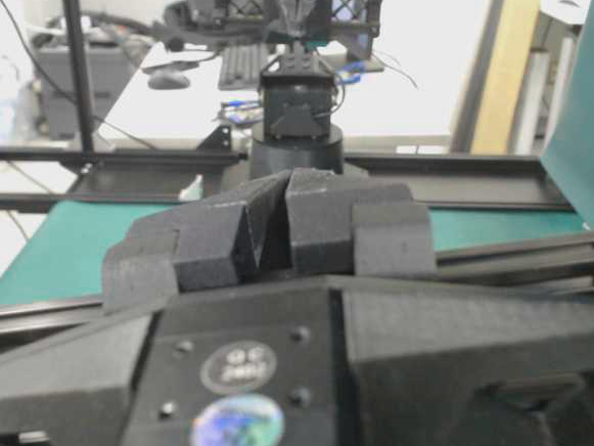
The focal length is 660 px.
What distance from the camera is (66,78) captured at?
238.7cm

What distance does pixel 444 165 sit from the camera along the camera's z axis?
1.02m

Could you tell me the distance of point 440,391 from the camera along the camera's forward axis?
0.279 ft

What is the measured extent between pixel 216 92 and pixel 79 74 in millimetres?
359

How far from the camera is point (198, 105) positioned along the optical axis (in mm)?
1170

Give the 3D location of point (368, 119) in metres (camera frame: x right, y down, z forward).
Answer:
(0.133, -0.193, 1.238)

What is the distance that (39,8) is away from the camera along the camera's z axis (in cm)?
298.7

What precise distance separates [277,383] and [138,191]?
0.80 m

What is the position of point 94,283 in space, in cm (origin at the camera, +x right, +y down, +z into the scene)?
(-20.3, 6.1, 66.2)

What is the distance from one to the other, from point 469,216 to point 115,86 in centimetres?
191.3

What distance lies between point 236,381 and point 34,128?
2877 millimetres

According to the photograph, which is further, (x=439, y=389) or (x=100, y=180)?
(x=100, y=180)

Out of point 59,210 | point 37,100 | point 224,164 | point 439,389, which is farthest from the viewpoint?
point 37,100

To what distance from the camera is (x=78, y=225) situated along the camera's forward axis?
74.8 centimetres

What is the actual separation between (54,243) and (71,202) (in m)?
0.10

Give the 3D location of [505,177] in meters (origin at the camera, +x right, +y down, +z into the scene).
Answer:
(0.321, -0.070, 1.029)

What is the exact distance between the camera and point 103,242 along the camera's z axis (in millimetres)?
728

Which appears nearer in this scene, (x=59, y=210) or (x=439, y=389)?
(x=439, y=389)

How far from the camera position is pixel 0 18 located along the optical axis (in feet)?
8.38

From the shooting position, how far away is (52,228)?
736 millimetres

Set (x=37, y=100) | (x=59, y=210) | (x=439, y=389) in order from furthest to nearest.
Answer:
(x=37, y=100) → (x=59, y=210) → (x=439, y=389)

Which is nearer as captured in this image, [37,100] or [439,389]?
[439,389]

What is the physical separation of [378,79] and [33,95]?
1761 mm
